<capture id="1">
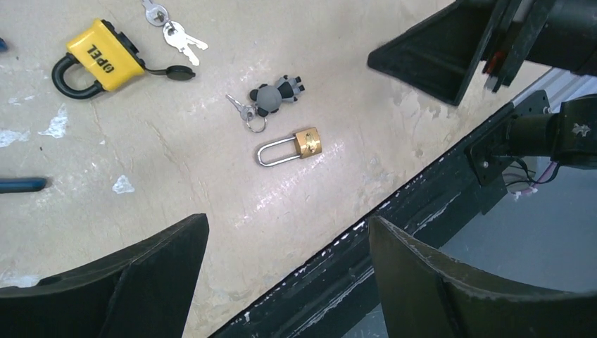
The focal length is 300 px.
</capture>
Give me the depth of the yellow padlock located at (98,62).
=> 23.7cm
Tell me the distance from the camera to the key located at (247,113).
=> 31.2cm
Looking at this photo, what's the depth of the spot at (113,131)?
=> 26.9cm
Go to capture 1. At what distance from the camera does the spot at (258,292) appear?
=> 33.7cm
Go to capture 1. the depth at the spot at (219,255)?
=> 31.7cm
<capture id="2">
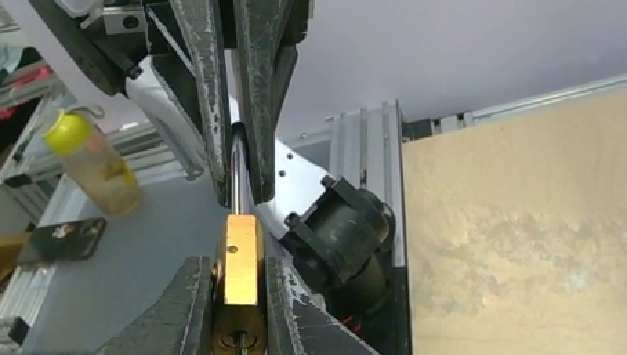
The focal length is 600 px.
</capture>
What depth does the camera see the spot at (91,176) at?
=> 81.2cm
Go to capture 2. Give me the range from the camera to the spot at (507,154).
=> 68.5cm
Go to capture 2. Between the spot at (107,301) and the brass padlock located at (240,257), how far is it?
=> 68.5cm
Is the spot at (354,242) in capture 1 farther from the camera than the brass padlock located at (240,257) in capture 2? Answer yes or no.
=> Yes
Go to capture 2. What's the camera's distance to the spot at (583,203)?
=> 60.6cm
